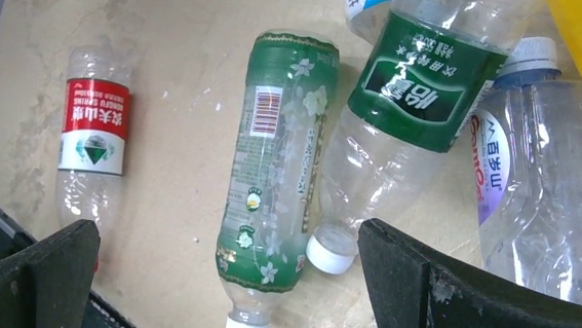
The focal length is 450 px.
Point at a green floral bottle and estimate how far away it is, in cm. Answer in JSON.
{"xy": [292, 79], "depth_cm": 29.1}
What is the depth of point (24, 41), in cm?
62.8
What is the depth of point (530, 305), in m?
0.077
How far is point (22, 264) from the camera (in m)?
0.100
